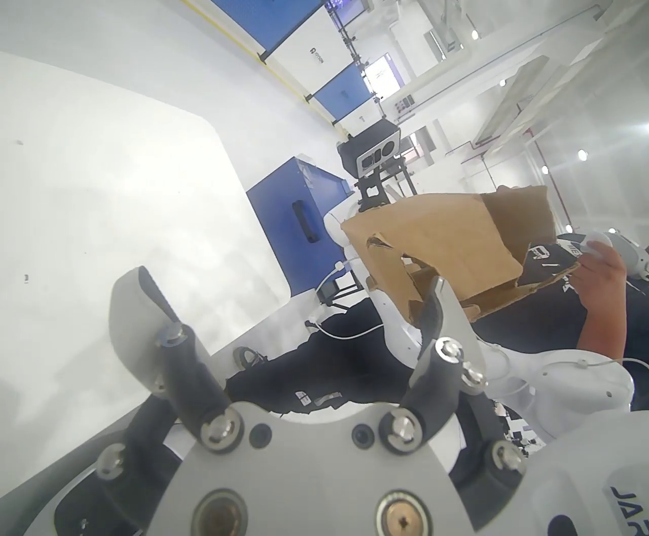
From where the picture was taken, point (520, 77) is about 482 cm away.
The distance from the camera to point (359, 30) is 507 cm.
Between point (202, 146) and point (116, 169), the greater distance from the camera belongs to point (202, 146).
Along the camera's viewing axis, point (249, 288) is 59 cm out.
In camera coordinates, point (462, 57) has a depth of 451 cm.
